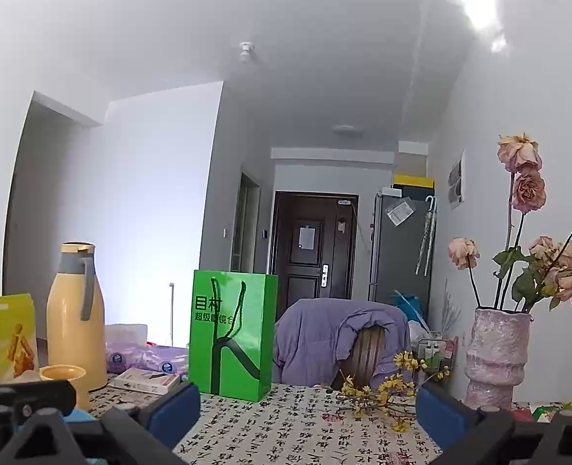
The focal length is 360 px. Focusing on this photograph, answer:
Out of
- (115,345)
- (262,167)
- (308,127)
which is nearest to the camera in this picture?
(115,345)

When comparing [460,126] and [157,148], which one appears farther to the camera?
[157,148]

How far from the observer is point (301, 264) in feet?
16.394

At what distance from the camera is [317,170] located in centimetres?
503.4

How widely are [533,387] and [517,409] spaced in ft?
1.780

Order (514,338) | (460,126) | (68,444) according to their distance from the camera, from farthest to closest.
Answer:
1. (460,126)
2. (514,338)
3. (68,444)

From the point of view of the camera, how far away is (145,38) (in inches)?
94.78

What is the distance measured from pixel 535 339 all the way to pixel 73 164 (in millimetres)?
4074

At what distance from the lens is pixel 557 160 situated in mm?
943

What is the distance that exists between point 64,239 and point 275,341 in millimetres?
2981

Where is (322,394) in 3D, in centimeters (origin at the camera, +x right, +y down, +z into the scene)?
(8.0, 35.8, 75.1)

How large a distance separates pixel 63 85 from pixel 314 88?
230.5 cm

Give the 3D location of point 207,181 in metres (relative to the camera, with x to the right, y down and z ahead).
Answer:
(-0.660, -0.445, 3.016)

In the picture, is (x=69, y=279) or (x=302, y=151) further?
(x=302, y=151)

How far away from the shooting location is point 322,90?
3.159 m

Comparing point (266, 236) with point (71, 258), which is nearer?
point (71, 258)

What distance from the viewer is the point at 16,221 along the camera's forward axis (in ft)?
11.372

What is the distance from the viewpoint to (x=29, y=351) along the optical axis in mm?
617

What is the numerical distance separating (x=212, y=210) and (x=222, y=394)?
2580mm

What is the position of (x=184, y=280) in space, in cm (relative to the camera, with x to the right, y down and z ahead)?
(-84.7, 38.4, 294.6)

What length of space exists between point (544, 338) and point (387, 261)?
218.5 centimetres

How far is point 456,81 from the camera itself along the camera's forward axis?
2.409m

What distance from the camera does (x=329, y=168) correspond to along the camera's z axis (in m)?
5.008
